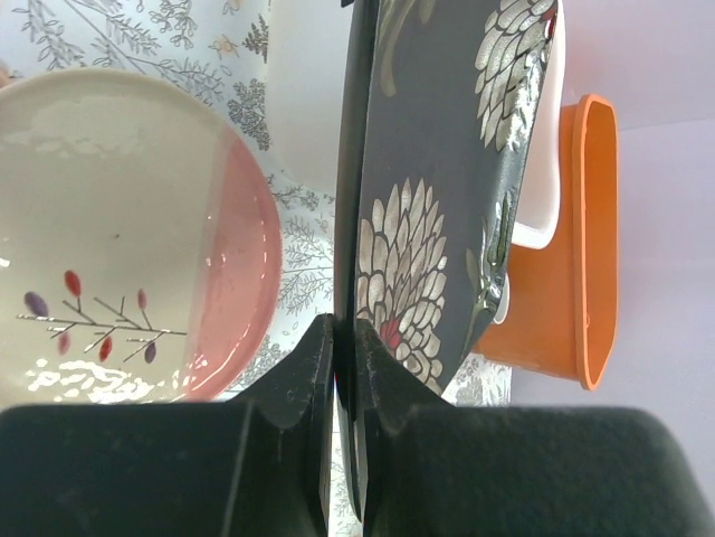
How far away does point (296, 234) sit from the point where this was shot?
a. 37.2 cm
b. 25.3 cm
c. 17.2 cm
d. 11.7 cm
a. 37.2 cm
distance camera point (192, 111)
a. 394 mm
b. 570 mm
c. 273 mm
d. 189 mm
c. 273 mm
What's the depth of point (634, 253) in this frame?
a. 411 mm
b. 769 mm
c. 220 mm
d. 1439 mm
b. 769 mm
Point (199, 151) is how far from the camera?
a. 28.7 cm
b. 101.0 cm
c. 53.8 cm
a. 28.7 cm
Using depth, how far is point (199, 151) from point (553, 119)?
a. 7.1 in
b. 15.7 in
b. 15.7 in
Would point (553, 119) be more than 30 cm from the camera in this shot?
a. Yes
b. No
a. Yes
